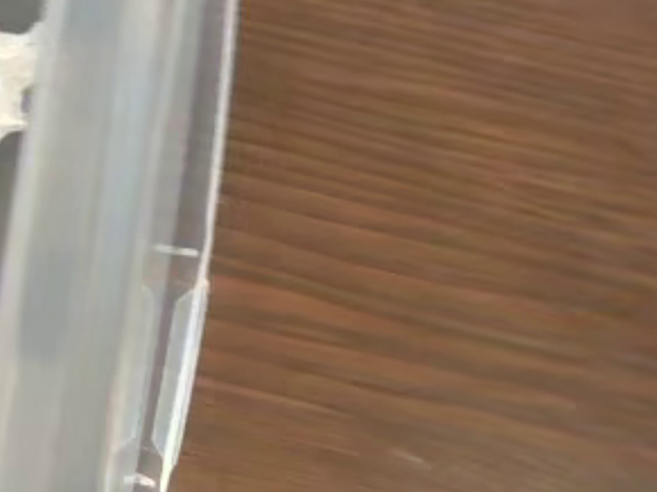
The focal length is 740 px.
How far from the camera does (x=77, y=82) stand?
0.518ft

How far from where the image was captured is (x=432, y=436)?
0.517ft

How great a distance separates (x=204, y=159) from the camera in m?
0.162

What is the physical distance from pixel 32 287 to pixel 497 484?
10.8 centimetres

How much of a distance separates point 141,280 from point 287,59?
59 millimetres

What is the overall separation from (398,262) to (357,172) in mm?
22

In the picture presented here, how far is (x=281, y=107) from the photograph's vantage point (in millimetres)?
165

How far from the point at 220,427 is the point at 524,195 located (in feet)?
0.275

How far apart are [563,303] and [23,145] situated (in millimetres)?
123

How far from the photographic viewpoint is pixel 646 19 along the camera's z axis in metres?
0.171

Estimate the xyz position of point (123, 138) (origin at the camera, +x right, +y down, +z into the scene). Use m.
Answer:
(-0.045, -0.023, 0.160)

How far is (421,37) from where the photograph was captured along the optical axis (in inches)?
6.61

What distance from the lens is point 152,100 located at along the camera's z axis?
6.37 inches

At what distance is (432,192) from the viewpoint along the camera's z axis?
16.4 cm

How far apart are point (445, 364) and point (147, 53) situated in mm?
95

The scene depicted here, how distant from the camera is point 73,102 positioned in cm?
15.7

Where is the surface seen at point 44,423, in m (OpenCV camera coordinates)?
(-0.061, 0.038, 0.151)

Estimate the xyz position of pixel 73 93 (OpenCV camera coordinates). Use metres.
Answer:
(-0.055, -0.033, 0.158)
